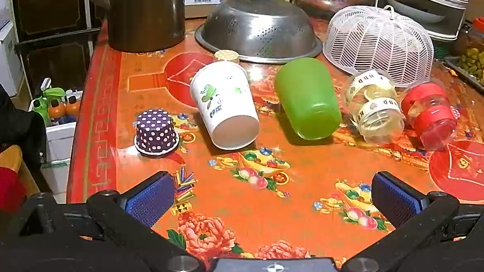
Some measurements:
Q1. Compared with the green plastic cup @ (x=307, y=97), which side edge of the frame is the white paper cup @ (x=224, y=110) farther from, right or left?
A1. right

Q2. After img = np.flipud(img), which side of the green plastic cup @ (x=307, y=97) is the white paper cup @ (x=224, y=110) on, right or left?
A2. left

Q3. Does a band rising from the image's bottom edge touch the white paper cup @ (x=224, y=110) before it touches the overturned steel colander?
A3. yes

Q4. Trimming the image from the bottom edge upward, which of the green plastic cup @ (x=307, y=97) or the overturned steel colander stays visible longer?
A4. the overturned steel colander

